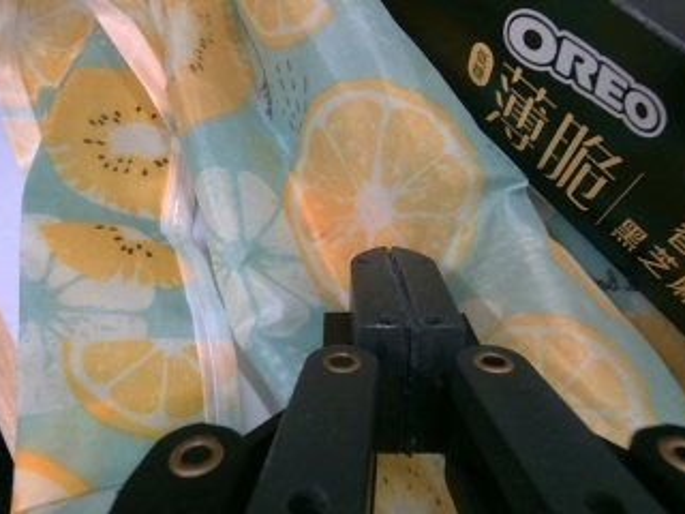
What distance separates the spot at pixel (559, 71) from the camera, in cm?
In this image, the depth of the spot at pixel (559, 71) is roughly 9.8 centimeters.
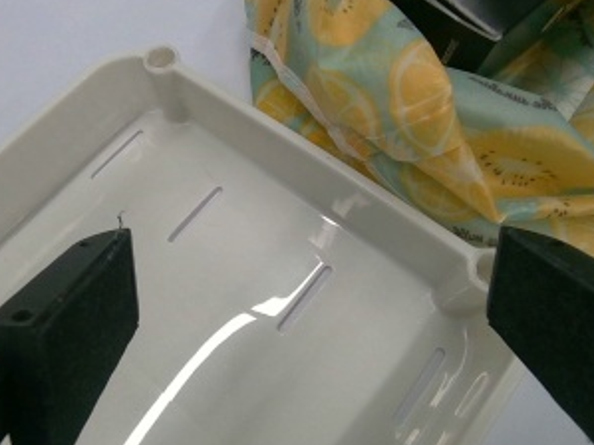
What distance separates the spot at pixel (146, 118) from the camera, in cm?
In this image, the depth of the spot at pixel (146, 118) is roughly 21.9 centimeters.
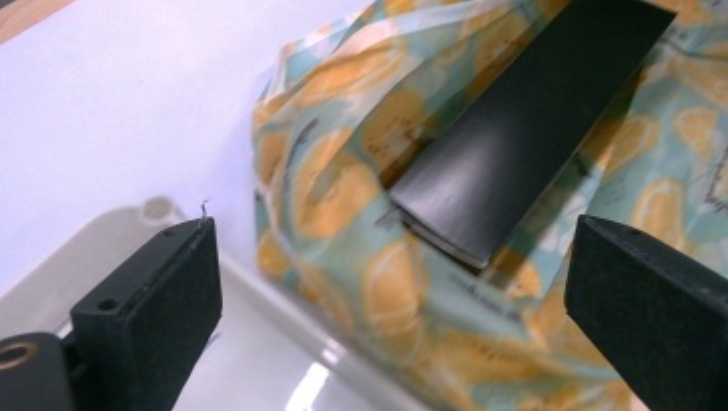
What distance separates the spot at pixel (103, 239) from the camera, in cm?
In this image, the depth of the spot at pixel (103, 239) is roughly 19.7 centimeters.
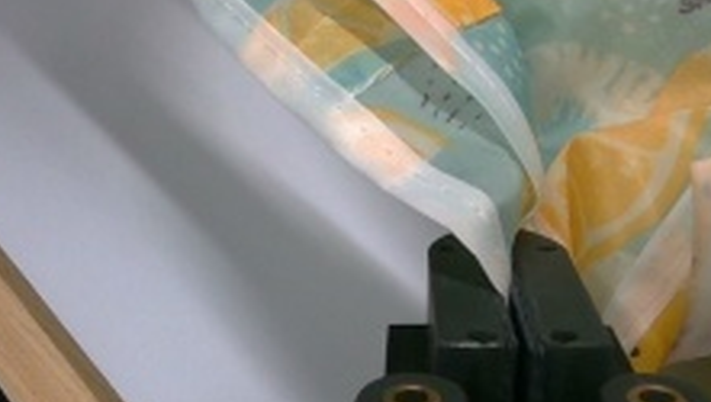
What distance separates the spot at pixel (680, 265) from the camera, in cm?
In this image, the depth of the spot at pixel (680, 265) is roughly 9.5 centimeters.
